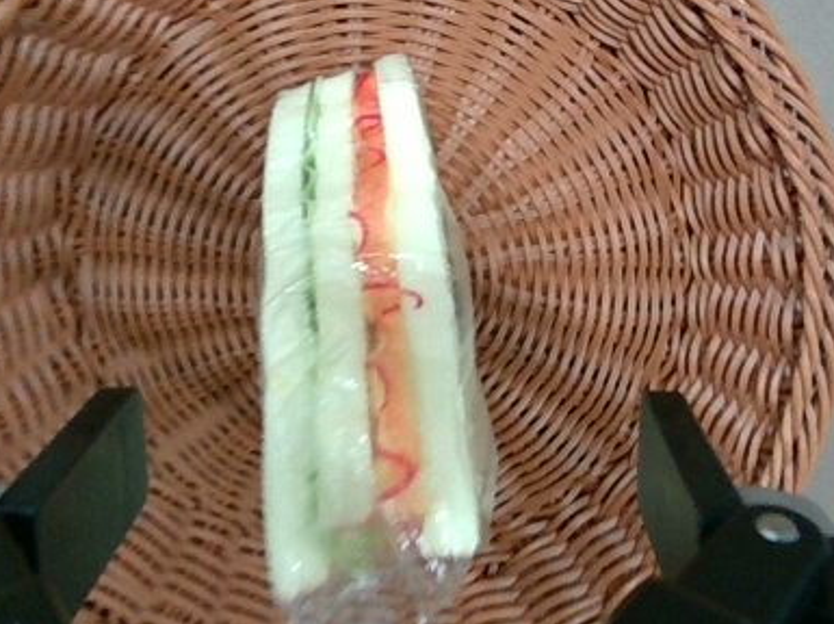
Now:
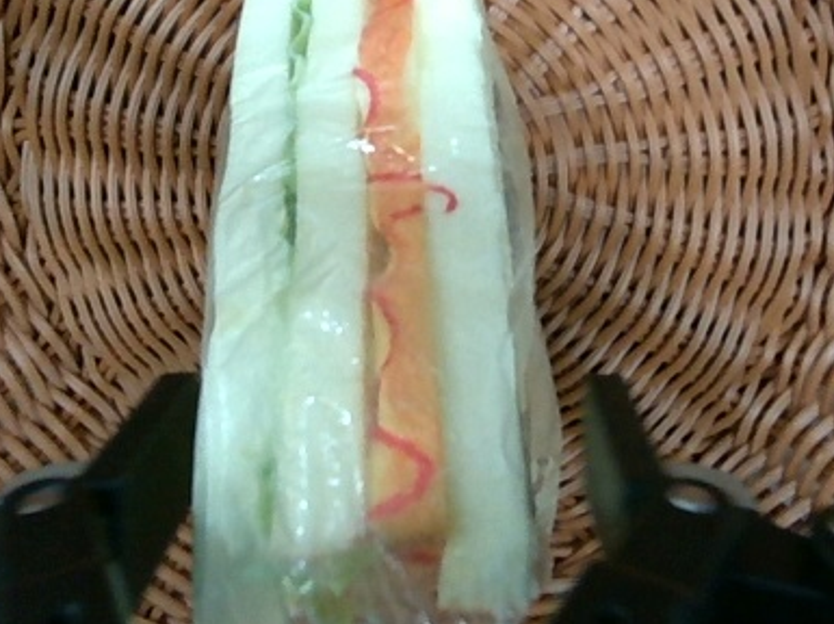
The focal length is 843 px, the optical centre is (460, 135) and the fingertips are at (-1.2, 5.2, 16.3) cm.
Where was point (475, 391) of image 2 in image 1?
[439, 422]
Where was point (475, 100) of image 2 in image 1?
[432, 233]
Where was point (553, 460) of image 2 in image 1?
[491, 470]
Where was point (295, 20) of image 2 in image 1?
[304, 174]
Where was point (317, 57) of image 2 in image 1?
[323, 202]
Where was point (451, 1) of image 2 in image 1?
[414, 162]
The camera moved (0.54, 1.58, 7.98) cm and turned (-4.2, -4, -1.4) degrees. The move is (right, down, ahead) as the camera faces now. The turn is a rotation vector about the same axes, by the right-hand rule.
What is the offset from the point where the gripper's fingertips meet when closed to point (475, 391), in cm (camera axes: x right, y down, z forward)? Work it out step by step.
Same point in image 1: (439, 422)
Lens distortion: small
Corrected for the turn = (439, 422) rotated by (4.2, 4, 1.4) degrees = (492, 355)
Shift in y = 355 - 391 = -36 px
Pixels from centre = 355 - 135 = 220 px
Depth = (focal length · move down - pixels from centre · move ahead) / shift = (843 · 1.58 - 220 · 7.98) / (-36) = (1331.94 - 1755.6) / (-36) = -423.66 / (-36) = 11.8 cm
Right of the camera = (x - centre x) · depth / focal length = (475 - 460) · 11.8 / 843 = 0.2 cm
Down from the camera = (y - centre y) · depth / focal length = (391 - 135) · 11.8 / 843 = 3.6 cm
From the fingertips = (right, down, depth) - fingertips = (0.2, 3.6, 11.8) - (-1.2, 5.2, 16.3) = (1.4, -1.6, -4.5) cm
Would closing now pinch that exact spot? no
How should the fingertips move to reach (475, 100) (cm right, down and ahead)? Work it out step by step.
Same point in image 1: (432, 233)
Lens distortion: small
Corrected for the turn = (432, 233) rotated by (4.2, 4, 1.4) degrees = (489, 171)
Shift in y = 171 - 100 = 71 px
Pixels from centre = 171 - 135 = 36 px
Depth = (focal length · move down - pixels from centre · move ahead) / shift = (843 · 1.58 - 36 · 7.98) / 71 = (1331.94 - 287.28) / 71 = 1044.66 / 71 = 14.7 cm
Right of the camera = (x - centre x) · depth / focal length = (475 - 460) · 14.7 / 843 = 0.3 cm
Down from the camera = (y - centre y) · depth / focal length = (100 - 135) · 14.7 / 843 = -0.6 cm
From the fingertips = (right, down, depth) - fingertips = (0.3, -0.6, 14.7) - (-1.2, 5.2, 16.3) = (1.5, -5.8, -1.6) cm
Would closing now pinch that exact spot? no
